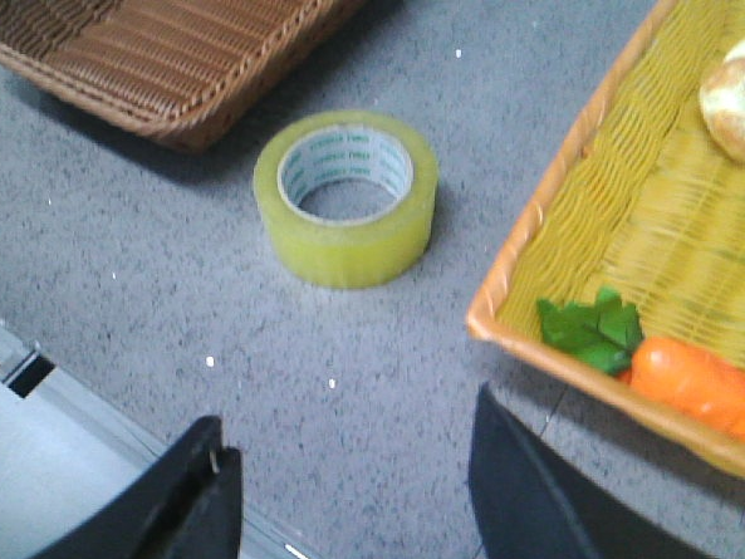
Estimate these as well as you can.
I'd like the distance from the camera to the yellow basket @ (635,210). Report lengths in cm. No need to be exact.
39 cm
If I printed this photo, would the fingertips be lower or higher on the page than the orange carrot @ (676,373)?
lower
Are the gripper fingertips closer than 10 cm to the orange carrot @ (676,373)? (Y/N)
N
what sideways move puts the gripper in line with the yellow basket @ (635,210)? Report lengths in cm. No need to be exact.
18 cm to the right
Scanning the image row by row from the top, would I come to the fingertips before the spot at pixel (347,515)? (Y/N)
Y
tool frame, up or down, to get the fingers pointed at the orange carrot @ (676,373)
down
